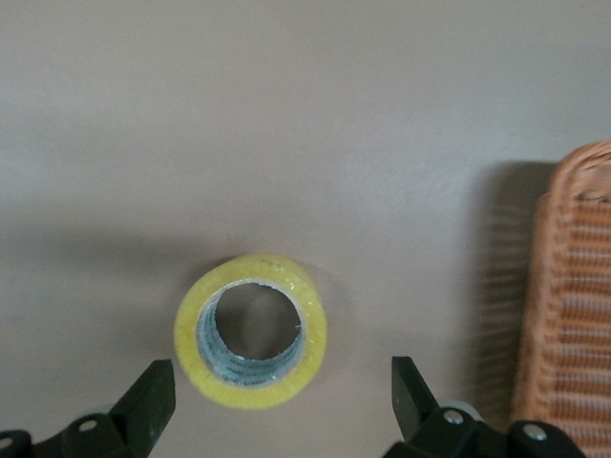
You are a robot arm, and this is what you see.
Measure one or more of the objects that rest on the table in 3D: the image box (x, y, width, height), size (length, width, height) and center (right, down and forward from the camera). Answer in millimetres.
yellow tape roll: [175, 254, 152, 155], [105, 102, 40], [-37, 73, 273] mm

